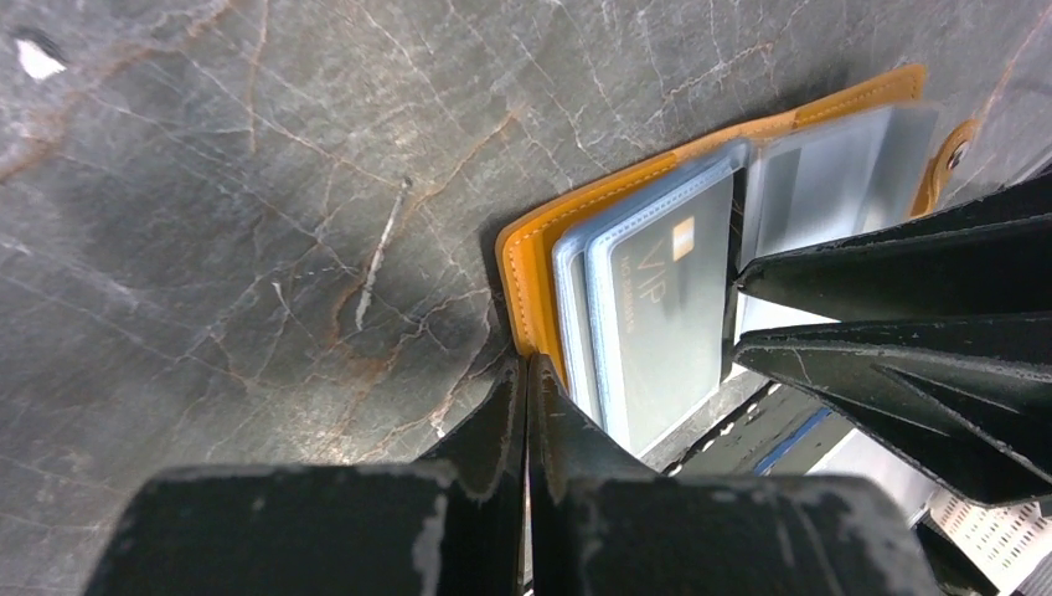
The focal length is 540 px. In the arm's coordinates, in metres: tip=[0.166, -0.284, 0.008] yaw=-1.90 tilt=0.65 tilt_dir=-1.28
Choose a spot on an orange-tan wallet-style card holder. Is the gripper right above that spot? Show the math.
Orange-tan wallet-style card holder: pixel (527, 239)
Going straight down, the gripper lands at: (521, 360)
Gap right in the image ≈ -0.002 m
Gap up in the image ≈ 0.040 m
Image right, in the arm's axes = (cos(yaw), sin(yaw)) = (cos(-1.90), sin(-1.90)) = (-0.323, -0.946)
Image up, in the arm's axes = (-sin(yaw), cos(yaw)) = (0.946, -0.323)
Move = gap right × image right + gap up × image up = -0.002 × (-0.323, -0.946) + 0.040 × (0.946, -0.323) = (0.038, -0.011) m
Goal = tip + move = (0.166, -0.284) + (0.038, -0.011) = (0.204, -0.295) m
Distance to move = √(0.038² + (-0.011)²) = 0.040 m
Lined up (within 0.02 m)? 0.040 ≥ 0.02, so no
